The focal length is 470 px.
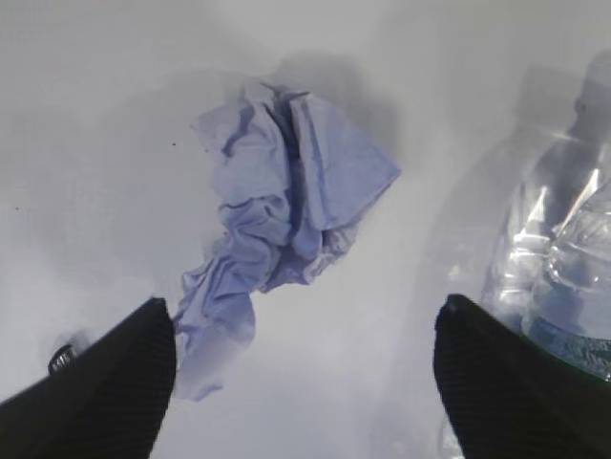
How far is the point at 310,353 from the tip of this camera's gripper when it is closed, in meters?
0.084

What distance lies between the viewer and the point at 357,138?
140mm

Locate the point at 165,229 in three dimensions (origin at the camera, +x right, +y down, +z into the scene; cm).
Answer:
(-5.6, 0.7, 18.6)

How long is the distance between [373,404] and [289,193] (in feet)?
0.372

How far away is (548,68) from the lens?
18.3 cm

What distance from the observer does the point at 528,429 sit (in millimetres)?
75

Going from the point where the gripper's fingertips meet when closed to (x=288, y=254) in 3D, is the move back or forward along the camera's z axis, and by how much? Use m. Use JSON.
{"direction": "forward", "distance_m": 0.028}

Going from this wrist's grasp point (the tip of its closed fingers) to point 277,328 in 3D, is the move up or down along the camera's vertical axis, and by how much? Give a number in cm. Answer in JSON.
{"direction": "down", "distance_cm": 2.3}

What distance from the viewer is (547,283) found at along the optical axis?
169 millimetres

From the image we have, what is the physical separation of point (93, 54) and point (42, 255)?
0.080 meters

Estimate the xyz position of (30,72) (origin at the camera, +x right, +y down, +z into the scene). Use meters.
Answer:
(-0.102, -0.051, 0.174)

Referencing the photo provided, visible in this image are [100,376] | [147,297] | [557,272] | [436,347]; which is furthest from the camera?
[147,297]

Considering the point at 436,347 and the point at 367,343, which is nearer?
the point at 436,347

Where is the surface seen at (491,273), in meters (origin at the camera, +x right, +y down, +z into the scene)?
(0.076, 0.026, 0.196)

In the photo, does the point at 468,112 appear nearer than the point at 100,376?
No

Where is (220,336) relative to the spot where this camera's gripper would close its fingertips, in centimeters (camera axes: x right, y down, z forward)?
(-2.4, 1.1, 1.5)

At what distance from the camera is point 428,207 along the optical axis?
0.623 feet

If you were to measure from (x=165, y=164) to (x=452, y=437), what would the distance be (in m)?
0.169

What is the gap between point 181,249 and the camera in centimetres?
18.7

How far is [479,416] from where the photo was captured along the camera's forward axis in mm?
95

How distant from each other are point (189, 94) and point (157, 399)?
11.3cm

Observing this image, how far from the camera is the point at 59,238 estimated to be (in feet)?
0.605

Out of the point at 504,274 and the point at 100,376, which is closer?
the point at 100,376

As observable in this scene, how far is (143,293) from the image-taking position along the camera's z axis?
0.190 metres

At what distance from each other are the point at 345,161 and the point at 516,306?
11.2 centimetres

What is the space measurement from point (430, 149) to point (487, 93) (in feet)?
0.100

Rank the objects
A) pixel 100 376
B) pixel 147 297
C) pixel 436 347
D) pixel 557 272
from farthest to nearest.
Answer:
1. pixel 147 297
2. pixel 557 272
3. pixel 436 347
4. pixel 100 376
